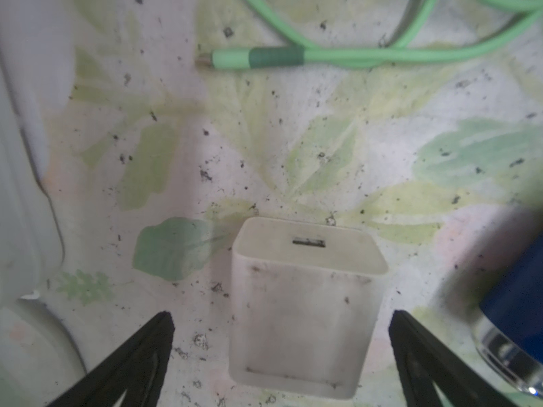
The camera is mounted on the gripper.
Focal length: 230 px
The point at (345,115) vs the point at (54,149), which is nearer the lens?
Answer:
The point at (345,115)
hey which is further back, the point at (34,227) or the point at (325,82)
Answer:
The point at (34,227)
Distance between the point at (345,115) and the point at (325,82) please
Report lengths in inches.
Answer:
Roughly 0.5 inches
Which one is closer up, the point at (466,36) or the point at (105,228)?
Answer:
The point at (466,36)
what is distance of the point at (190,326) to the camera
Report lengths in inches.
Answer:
Roughly 5.2 inches
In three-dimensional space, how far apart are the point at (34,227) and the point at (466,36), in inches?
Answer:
Roughly 7.5 inches
